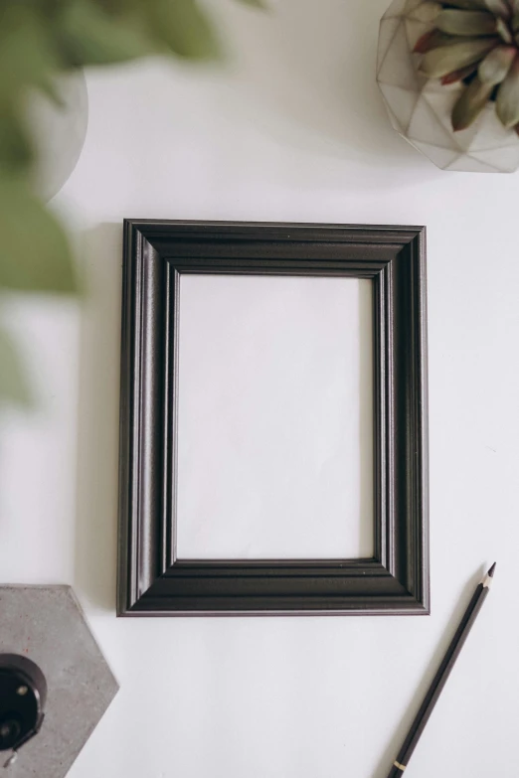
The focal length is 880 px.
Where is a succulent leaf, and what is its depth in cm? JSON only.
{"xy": [455, 56], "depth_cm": 44.6}
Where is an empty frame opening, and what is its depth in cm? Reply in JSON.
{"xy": [275, 418], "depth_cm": 52.6}
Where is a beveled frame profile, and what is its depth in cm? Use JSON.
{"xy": [159, 422], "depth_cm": 51.6}
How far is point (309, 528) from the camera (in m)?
0.524
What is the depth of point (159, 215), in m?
0.523
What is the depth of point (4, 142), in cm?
21.9
